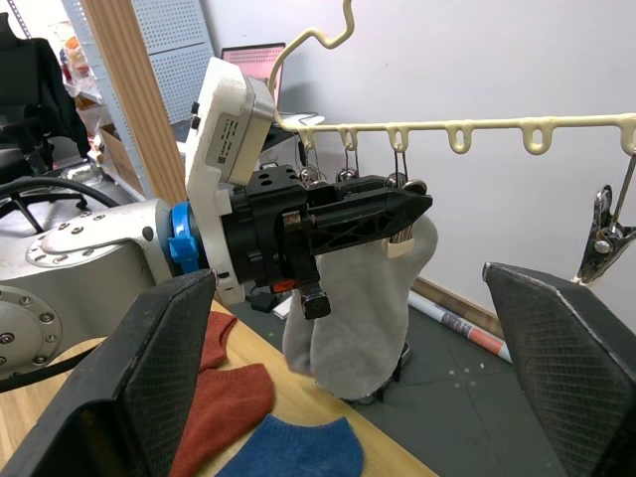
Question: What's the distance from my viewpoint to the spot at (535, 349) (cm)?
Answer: 8.2

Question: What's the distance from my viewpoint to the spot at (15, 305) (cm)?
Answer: 16.8

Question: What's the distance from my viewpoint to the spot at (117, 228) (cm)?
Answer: 18.4

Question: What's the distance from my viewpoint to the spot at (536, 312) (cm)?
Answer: 8.3

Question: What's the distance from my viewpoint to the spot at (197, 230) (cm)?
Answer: 18.4

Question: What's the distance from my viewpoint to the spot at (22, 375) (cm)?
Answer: 17.9

